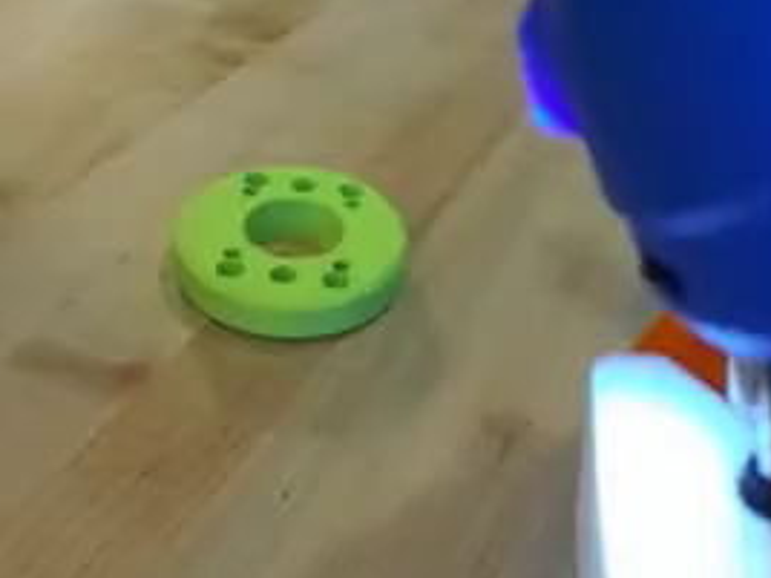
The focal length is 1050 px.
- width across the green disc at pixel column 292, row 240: 8.4cm
